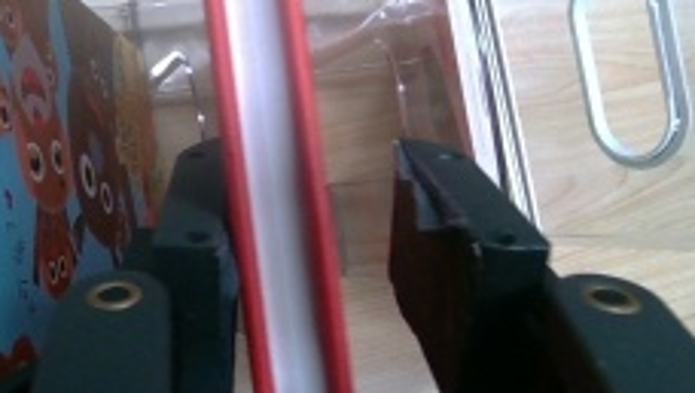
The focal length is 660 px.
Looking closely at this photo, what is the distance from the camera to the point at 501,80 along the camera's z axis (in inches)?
8.74

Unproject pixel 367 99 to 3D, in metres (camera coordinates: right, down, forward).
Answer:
(0.009, -0.050, 0.345)

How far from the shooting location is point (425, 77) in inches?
10.17

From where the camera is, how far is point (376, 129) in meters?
0.35

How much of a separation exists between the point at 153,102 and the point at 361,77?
4.39 inches

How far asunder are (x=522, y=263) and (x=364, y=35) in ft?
0.92

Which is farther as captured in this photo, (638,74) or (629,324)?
(638,74)

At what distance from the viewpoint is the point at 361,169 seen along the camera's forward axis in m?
0.34

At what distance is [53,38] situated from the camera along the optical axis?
0.505 feet

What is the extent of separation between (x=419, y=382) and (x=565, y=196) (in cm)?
14.0

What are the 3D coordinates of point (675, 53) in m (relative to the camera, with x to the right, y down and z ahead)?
(0.113, -0.050, 0.247)

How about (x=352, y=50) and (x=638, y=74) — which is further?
(x=638, y=74)

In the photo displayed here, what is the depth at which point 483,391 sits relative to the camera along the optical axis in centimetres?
8.8

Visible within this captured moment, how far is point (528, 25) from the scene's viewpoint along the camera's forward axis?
0.40 metres

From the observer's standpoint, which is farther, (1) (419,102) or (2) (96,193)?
(1) (419,102)

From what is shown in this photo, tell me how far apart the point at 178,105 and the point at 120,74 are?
0.07m

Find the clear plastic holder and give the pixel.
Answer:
[656, 123]

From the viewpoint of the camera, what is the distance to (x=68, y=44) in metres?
0.17
